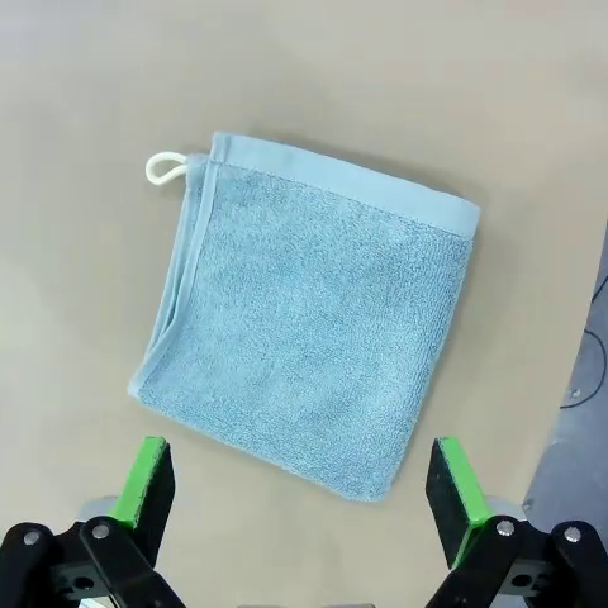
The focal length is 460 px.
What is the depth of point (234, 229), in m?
0.26
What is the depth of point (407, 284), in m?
0.23
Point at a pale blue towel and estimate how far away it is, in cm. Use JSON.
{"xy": [318, 269], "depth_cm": 24.8}
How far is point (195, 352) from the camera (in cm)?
26.6
